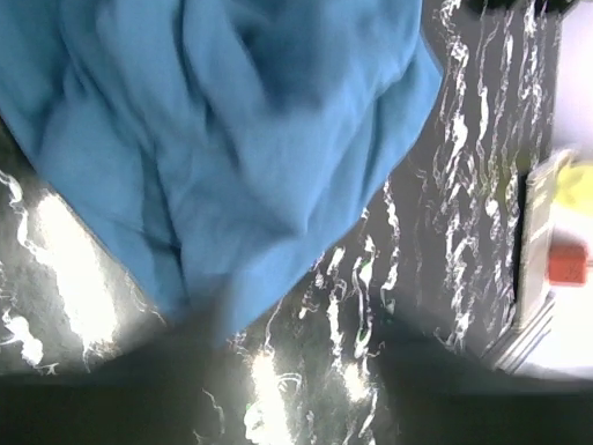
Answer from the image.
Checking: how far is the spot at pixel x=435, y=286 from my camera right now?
About 51.2 cm.
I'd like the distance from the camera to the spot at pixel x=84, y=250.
About 24.5 cm.
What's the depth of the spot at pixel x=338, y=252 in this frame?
About 38.5 cm.
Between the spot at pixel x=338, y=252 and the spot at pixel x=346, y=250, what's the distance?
About 1.0 cm.
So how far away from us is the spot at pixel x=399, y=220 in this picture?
About 43.6 cm.
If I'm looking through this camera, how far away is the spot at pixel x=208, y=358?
About 11.1 cm.
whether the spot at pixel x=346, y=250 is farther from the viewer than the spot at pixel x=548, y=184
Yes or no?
No.
